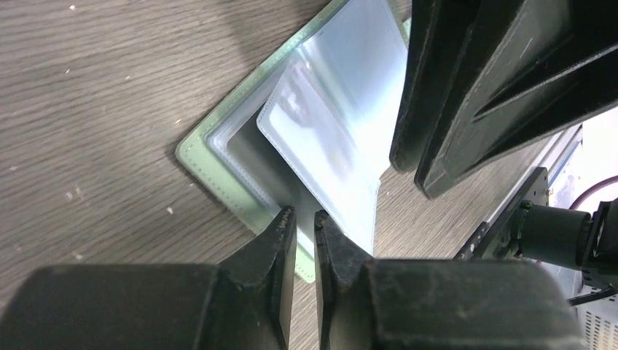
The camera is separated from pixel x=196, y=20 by 13 cm.
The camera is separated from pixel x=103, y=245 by 12 cm.
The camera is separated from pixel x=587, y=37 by 10 cm.
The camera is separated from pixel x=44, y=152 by 10 cm.
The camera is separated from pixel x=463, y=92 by 11 cm.
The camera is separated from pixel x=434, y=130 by 12 cm.
